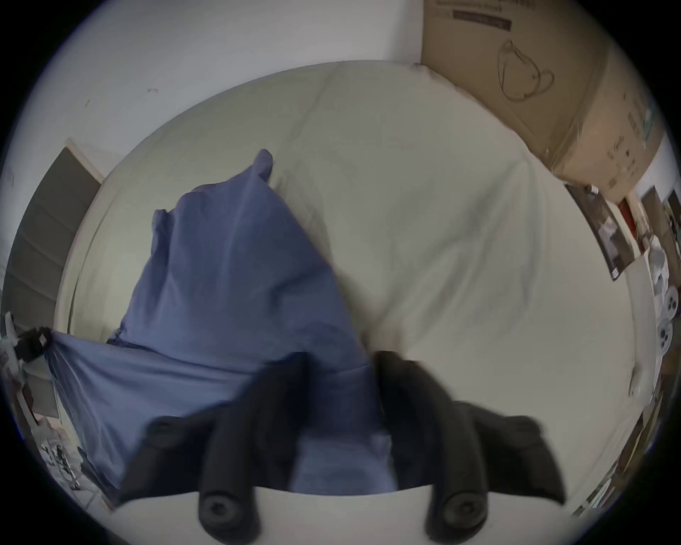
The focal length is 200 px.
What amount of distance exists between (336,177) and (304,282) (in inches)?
3.78

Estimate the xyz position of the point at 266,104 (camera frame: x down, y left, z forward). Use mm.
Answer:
(-292, 128, 254)

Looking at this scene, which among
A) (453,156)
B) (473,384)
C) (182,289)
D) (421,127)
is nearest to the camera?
(473,384)

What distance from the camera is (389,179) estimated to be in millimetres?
153

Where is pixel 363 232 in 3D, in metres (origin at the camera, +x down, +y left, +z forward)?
(-0.028, -0.015, 0.136)

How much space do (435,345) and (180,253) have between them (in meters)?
0.198

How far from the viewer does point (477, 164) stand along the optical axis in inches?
6.23

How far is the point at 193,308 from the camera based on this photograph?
4.65 inches

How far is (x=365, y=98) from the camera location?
22.7cm

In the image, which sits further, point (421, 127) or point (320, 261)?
point (421, 127)

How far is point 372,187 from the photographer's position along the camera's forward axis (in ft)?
0.495

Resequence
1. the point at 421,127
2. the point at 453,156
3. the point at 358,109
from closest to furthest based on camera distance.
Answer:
the point at 453,156
the point at 421,127
the point at 358,109

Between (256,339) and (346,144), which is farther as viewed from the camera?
(346,144)

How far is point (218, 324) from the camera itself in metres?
0.115

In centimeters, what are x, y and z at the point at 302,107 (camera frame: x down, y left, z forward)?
(-24.3, 5.6, 22.8)

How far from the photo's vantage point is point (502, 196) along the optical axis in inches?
5.55

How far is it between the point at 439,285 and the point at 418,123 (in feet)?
0.677

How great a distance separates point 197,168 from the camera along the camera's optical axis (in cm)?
19.7

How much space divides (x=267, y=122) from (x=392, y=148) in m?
0.185

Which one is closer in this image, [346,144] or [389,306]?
[389,306]

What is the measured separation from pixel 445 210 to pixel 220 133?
0.336 meters

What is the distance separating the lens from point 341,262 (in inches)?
5.05

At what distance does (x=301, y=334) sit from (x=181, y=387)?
0.354 ft
